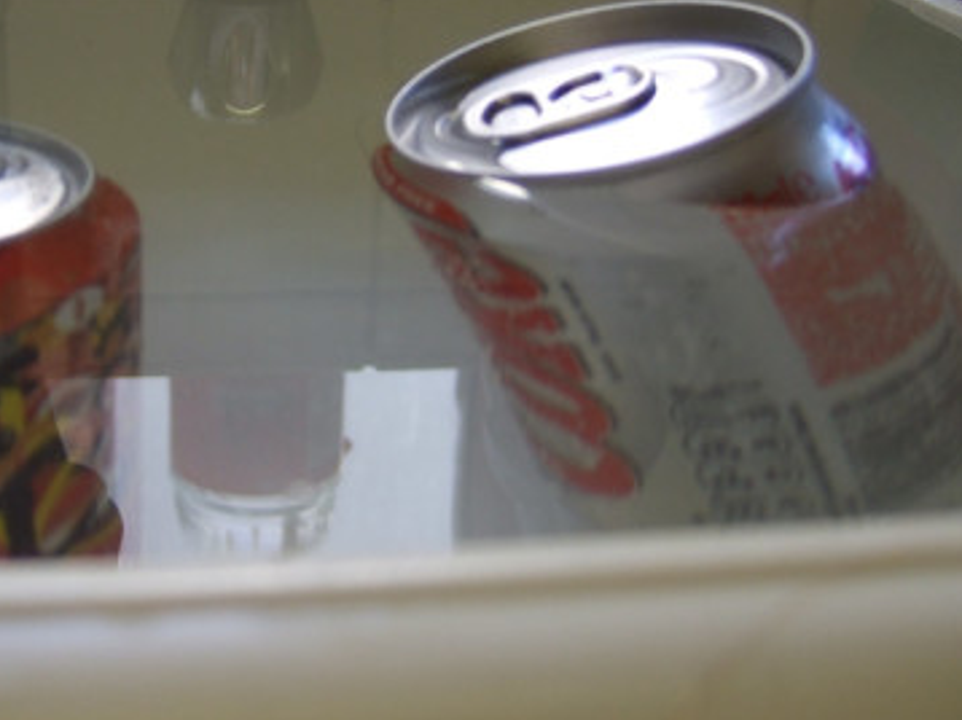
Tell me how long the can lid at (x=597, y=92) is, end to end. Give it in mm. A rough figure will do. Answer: roughly 54mm
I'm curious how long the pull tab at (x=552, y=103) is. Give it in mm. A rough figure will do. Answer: roughly 25mm
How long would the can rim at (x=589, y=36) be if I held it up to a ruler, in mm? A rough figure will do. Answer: roughly 56mm
